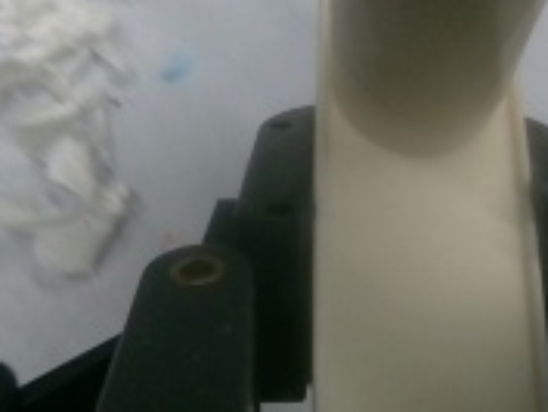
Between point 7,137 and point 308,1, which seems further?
point 308,1

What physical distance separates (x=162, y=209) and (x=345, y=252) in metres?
0.13

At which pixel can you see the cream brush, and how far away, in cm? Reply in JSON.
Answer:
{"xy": [434, 240], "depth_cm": 8.5}

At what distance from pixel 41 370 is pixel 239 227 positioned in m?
0.12

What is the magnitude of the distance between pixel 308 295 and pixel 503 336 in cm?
2.4

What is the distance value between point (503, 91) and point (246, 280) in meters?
0.04

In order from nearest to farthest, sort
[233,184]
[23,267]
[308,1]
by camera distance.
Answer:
[23,267] → [233,184] → [308,1]

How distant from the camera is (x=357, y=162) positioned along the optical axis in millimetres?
91

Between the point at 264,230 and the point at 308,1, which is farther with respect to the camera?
the point at 308,1

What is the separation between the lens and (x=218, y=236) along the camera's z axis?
0.09 m

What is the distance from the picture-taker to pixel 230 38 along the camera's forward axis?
0.24 metres

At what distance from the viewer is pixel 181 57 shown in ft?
0.77

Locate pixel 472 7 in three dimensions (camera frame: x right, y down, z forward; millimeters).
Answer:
(22, -22, 71)

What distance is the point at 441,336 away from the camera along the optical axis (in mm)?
79

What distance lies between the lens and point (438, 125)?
0.295 feet

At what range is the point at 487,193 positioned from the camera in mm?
87

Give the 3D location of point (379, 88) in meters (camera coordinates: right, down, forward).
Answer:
(0.014, -0.016, 0.088)

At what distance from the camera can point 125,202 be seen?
0.21 metres
